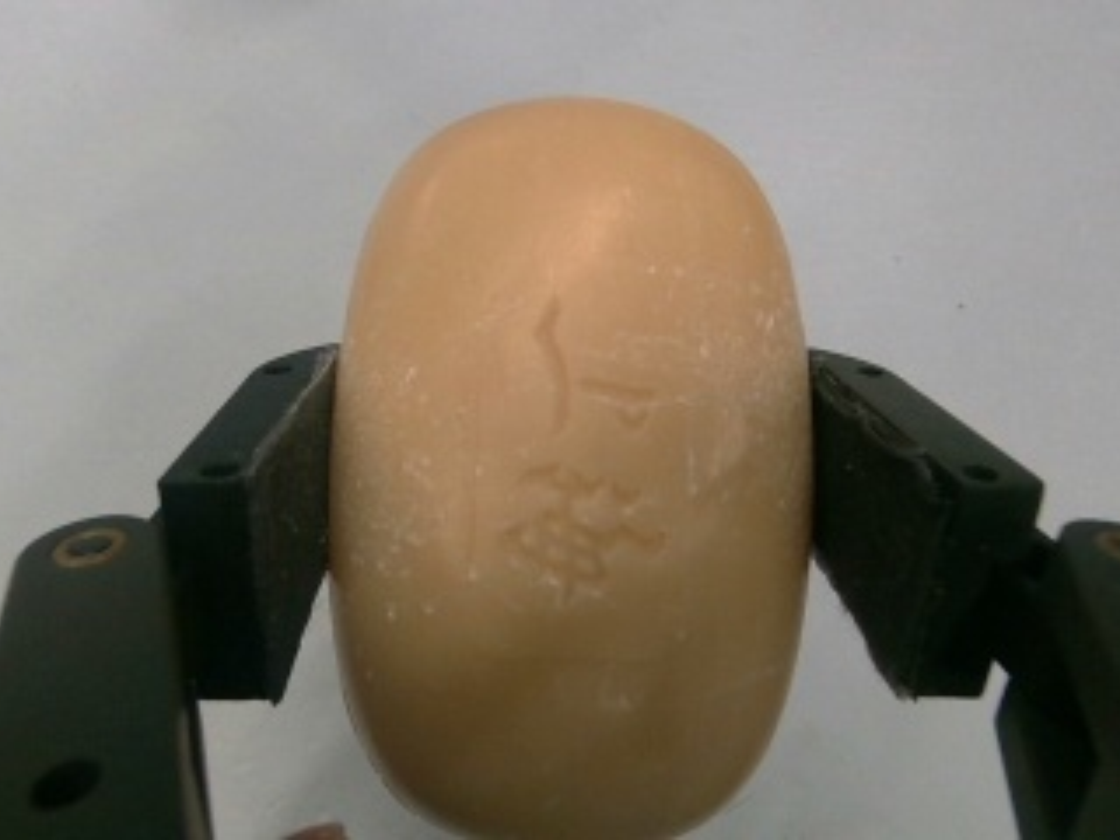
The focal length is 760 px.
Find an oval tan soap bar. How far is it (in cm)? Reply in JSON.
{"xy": [572, 428], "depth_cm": 8.1}
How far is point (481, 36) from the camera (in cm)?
19.4
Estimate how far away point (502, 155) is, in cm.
9.4
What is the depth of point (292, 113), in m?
0.19
